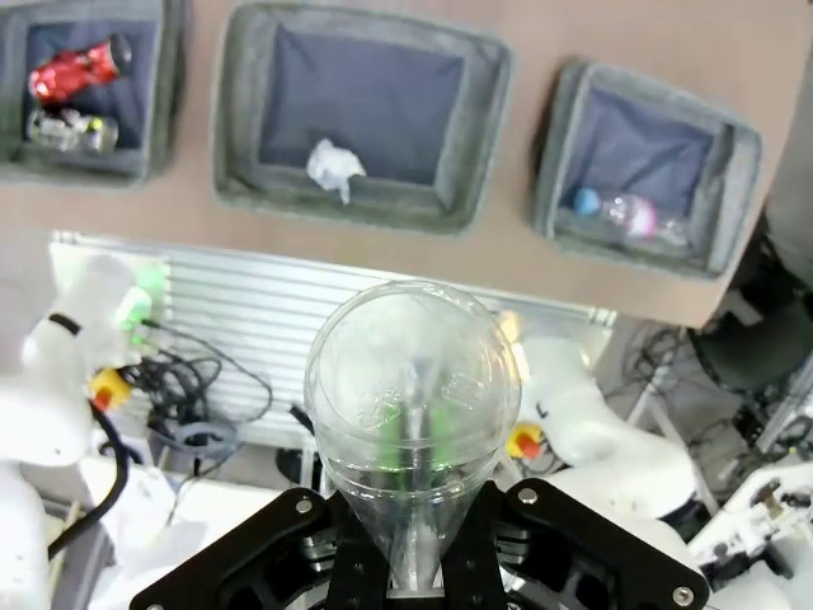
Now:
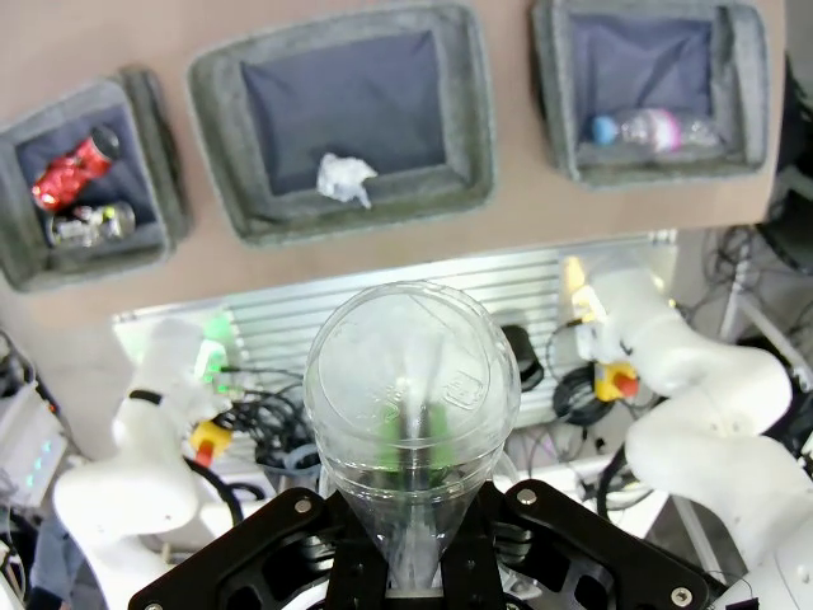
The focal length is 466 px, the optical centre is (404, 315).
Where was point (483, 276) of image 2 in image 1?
hidden
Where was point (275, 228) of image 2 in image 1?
[251, 193]
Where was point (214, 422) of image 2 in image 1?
[118, 372]
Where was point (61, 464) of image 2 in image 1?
out of view
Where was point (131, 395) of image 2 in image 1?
[51, 318]
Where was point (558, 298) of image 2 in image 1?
hidden
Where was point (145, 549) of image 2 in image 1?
[23, 481]
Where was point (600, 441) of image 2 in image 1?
hidden
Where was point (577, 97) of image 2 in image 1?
[571, 164]
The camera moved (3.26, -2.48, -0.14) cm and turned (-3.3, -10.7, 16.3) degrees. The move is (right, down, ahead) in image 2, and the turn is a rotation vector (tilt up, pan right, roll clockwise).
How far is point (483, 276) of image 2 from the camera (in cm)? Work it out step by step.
Match in image 1: hidden, so can't triangulate
Estimated depth ~ 77.1 cm
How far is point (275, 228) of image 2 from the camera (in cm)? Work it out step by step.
Match in image 1: (251, 193)
Lens distortion: too large to triangulate
Estimated depth ~ 50.8 cm
